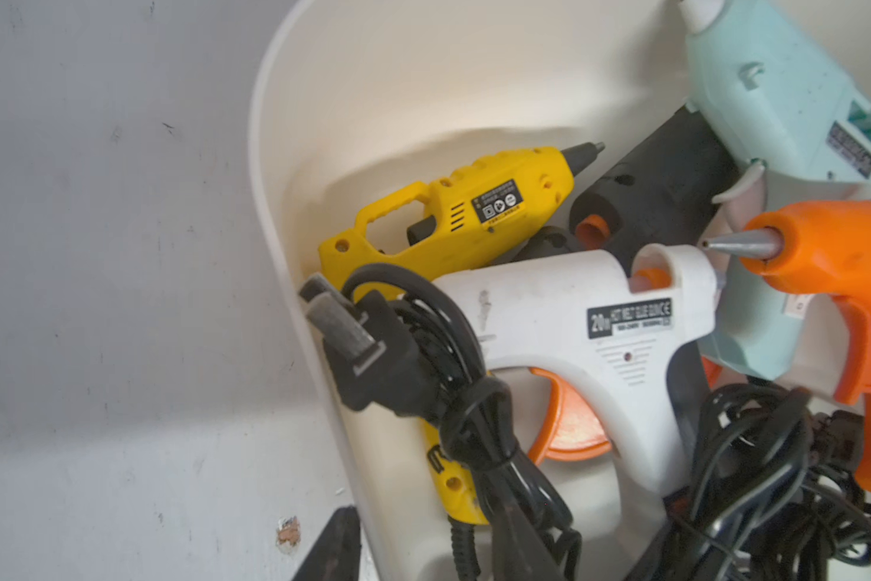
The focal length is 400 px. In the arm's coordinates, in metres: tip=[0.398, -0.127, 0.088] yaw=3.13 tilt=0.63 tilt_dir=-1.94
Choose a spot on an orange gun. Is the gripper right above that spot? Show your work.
Orange gun: at (858, 252)
Spot straight below the gripper: (351, 431)
Offset right in the image: about 0.149 m
Offset up in the image: about 0.063 m
Image right, in the arm's axes = (cos(yaw), sin(yaw)) = (cos(3.13), sin(3.13)) = (-1.000, 0.012)
Image up, in the arm's axes = (-sin(yaw), cos(yaw)) = (-0.012, -1.000)
Move = offset right * image right + offset up * image up = 0.149 * (-1.000, 0.012) + 0.063 * (-0.012, -1.000) = (-0.150, -0.061) m
Target = tip + move = (0.398, -0.127) + (-0.150, -0.061) = (0.248, -0.188) m
Distance to move = sqrt((-0.150)^2 + (-0.061)^2) = 0.162 m
Lined up (within 0.02 m)? 0.162 >= 0.02, so no
